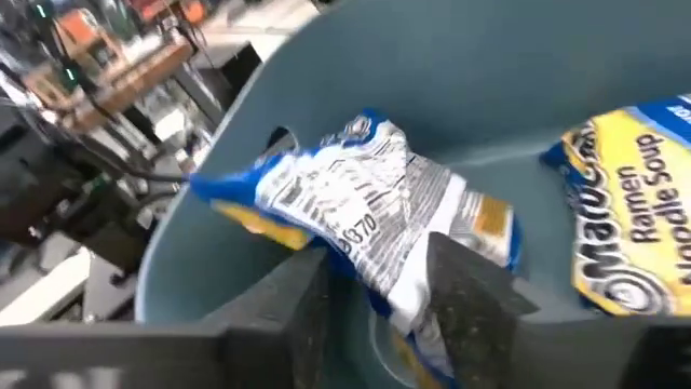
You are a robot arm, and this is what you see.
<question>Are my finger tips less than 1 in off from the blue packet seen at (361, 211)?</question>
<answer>Yep.</answer>
